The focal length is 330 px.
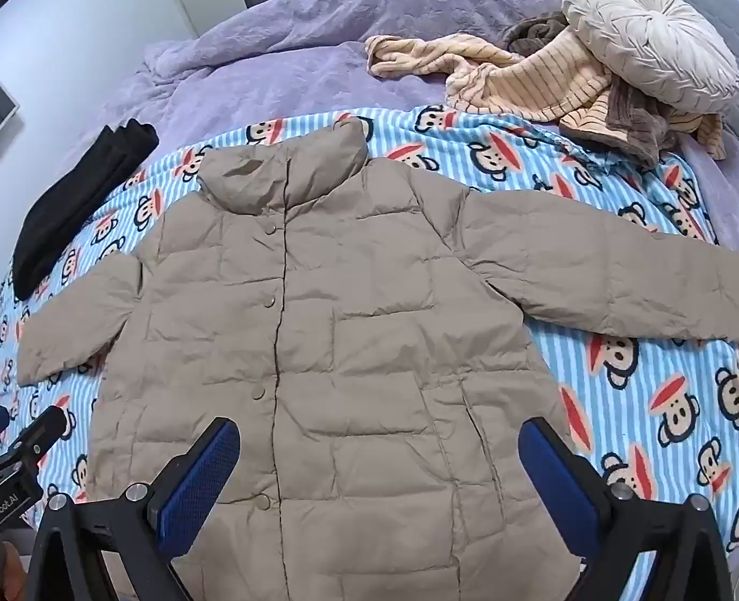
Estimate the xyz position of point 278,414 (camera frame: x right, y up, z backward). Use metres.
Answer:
(-0.083, -0.102, -0.281)

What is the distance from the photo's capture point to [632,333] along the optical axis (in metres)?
0.264

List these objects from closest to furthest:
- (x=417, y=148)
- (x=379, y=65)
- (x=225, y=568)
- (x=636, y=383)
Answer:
(x=225, y=568)
(x=636, y=383)
(x=417, y=148)
(x=379, y=65)

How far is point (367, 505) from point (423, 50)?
0.688 meters

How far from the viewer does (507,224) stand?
338 millimetres

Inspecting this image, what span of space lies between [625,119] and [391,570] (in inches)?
24.77

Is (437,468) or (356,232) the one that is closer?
(437,468)

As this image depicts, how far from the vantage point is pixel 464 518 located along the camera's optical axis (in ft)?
0.740

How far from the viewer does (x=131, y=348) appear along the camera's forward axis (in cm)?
33.9

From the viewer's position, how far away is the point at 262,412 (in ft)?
0.925

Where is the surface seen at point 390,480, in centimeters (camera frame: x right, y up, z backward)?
(1.7, -14.8, -24.3)

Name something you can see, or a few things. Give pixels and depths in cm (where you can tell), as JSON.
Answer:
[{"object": "striped beige garment", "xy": [526, 86], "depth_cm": 42.6}, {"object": "round cream pleated cushion", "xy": [650, 46]}]

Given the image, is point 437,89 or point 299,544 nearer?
point 299,544

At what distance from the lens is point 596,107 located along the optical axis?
1.207ft

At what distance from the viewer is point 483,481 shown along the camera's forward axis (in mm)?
240

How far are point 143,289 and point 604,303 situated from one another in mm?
558

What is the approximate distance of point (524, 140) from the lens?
40.5 centimetres

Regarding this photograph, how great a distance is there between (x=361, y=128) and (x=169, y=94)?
0.683 meters
